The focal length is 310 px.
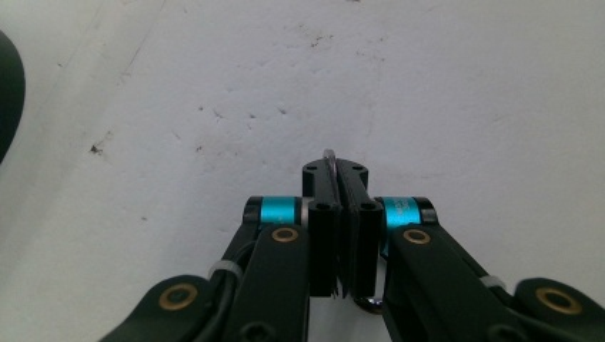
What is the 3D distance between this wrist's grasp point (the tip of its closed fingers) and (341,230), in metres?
0.03

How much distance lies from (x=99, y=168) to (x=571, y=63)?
0.21 m

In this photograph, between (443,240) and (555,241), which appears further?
(555,241)

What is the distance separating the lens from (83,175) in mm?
139

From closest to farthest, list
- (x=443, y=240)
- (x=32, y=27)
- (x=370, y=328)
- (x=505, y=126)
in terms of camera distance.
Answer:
(x=443, y=240) → (x=370, y=328) → (x=505, y=126) → (x=32, y=27)

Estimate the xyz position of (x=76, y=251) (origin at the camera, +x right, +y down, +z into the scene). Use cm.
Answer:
(-9.5, 3.4, 12.8)

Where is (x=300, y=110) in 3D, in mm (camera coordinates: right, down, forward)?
(-1, -27, 139)

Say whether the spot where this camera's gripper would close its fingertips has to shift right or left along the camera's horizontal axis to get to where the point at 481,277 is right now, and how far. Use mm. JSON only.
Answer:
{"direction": "right", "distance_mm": 28}

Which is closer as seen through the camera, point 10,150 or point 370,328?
point 370,328

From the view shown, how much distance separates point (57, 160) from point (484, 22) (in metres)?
0.21

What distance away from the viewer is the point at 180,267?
0.12m

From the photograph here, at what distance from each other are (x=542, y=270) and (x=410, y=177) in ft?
0.18

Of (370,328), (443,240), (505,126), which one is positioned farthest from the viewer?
(505,126)

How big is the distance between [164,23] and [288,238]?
14.8 centimetres

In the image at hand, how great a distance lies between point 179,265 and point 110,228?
3.6 cm

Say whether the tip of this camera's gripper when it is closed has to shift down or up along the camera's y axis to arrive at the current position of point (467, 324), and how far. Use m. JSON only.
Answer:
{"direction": "down", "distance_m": 0.017}

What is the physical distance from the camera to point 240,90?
0.476 ft

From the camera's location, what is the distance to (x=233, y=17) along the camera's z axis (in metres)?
0.16

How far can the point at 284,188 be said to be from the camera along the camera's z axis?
12.7 cm

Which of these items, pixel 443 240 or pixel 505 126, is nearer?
pixel 443 240

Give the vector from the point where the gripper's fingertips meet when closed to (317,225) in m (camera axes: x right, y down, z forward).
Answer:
(-0.006, 0.007, -0.035)

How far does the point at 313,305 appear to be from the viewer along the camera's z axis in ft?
0.37

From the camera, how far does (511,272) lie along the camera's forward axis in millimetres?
111

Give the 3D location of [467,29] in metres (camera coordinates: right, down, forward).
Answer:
(0.077, -0.067, 0.144)

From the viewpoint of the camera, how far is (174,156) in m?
0.14

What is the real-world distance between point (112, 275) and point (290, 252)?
0.318 ft

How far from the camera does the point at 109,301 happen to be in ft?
0.40
